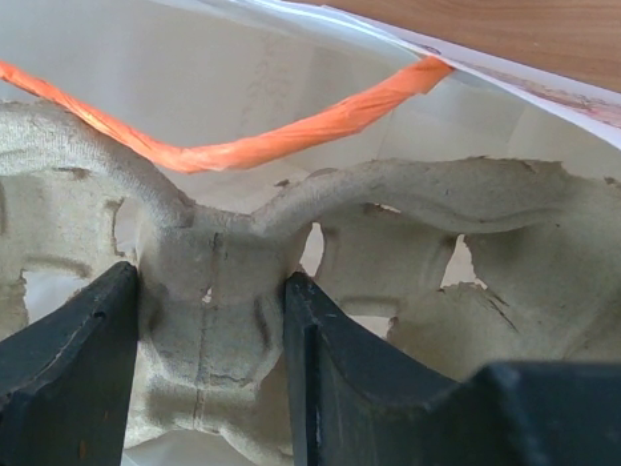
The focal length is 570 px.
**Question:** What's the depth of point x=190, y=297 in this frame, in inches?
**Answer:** 5.2 inches

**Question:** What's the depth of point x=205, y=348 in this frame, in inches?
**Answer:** 5.5 inches

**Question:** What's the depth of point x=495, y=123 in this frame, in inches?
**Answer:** 13.5 inches

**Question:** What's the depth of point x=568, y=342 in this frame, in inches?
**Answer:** 5.9 inches

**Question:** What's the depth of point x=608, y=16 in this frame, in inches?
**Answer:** 12.1 inches

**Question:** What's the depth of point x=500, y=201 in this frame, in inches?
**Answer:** 5.2 inches

